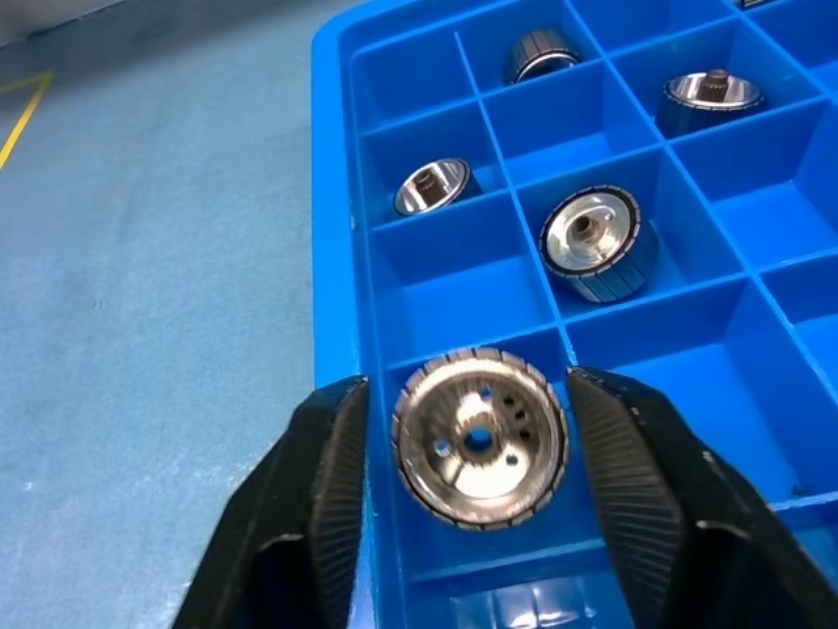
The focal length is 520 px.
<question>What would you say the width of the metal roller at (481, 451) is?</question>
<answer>4.3 centimeters</answer>
